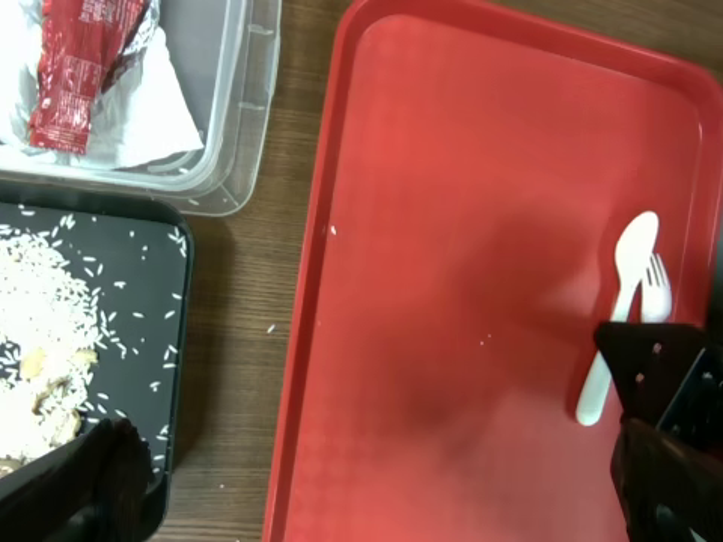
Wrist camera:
Distance of the fork at <658, 279> from the lens, in centimetres?

~34.4 cm

Let me know the depth of point <155, 428>. (in centimetres)

~29.4 cm

In three-dimensional space, how far apart are the black tray at <154, 301> and the spoon at <634, 252>, in centimetres?

~32.6 cm

Depth-wise, which is further back, the spoon at <634, 252> or the black tray at <154, 301>?

The spoon

